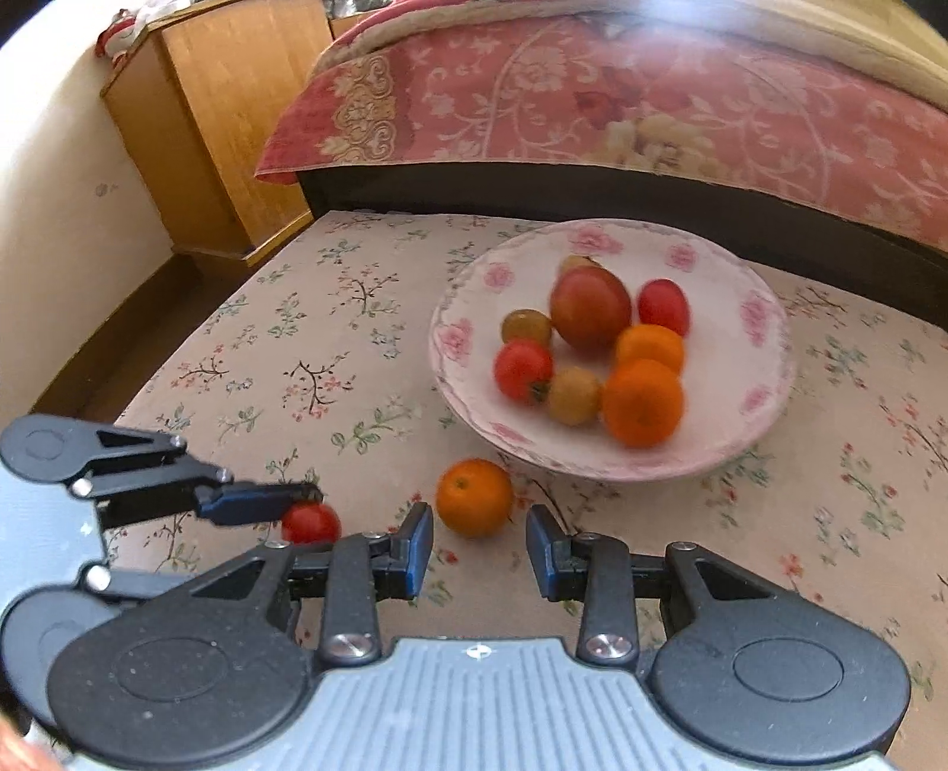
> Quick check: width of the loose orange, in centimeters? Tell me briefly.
3.1 centimeters wide.
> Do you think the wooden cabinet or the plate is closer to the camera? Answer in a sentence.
The plate is in front.
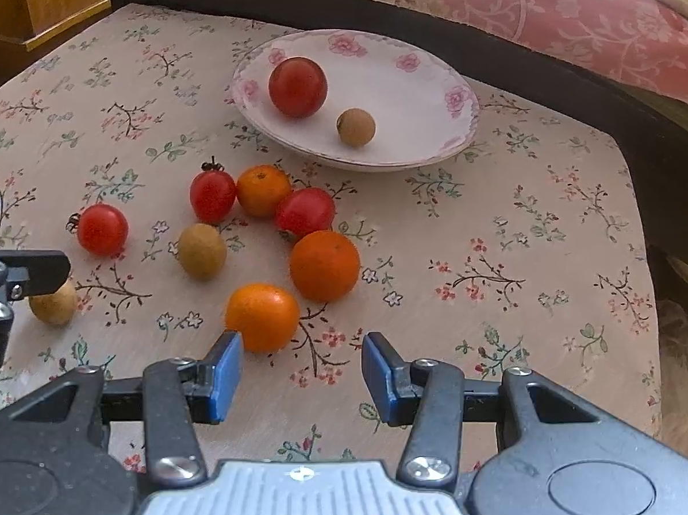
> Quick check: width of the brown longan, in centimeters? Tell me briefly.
2.7 centimeters wide.
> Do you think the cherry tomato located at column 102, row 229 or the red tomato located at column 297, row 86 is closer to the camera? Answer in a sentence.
The cherry tomato is in front.
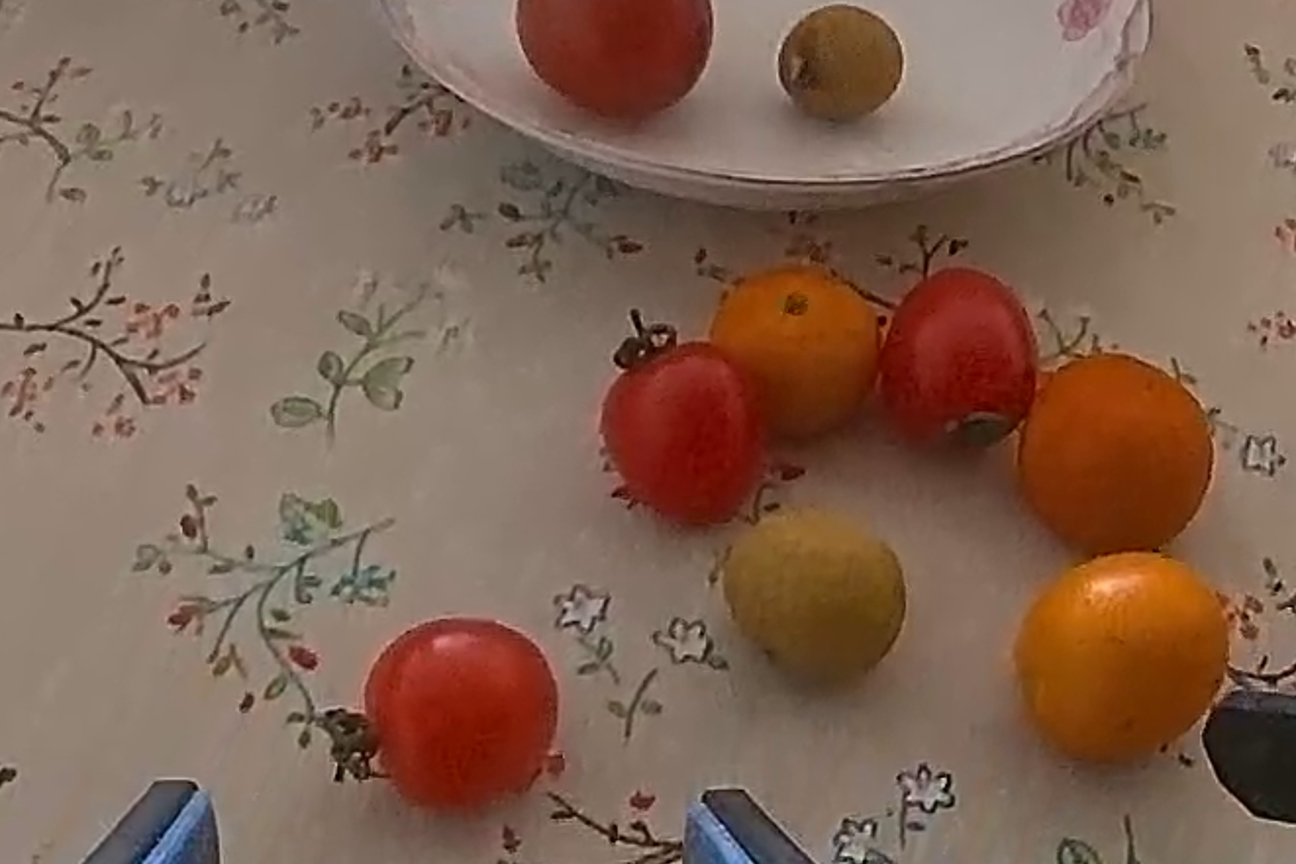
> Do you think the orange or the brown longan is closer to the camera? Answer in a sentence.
The orange is in front.
